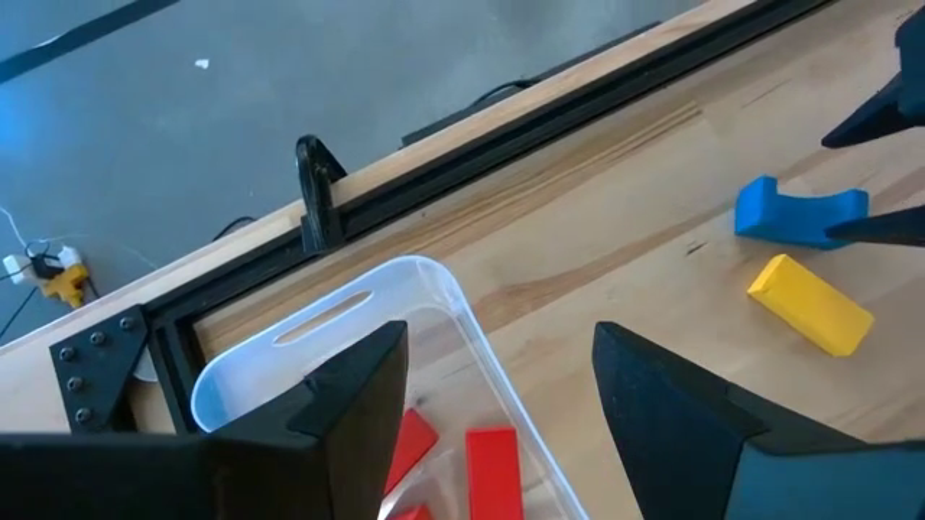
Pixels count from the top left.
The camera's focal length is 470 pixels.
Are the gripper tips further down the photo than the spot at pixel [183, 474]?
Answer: no
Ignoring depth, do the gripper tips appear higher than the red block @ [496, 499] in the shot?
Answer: yes
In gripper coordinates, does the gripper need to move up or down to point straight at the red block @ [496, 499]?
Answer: down
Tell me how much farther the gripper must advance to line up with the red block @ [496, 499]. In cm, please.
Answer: 10.1 centimetres
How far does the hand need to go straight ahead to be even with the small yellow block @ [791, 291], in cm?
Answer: 15.9 centimetres
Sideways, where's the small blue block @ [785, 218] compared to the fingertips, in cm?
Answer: right by 18.8 centimetres
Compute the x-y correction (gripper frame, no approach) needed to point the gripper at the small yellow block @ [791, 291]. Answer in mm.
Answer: right by 184 millimetres and down by 54 millimetres
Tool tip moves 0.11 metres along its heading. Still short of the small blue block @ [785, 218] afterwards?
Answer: yes
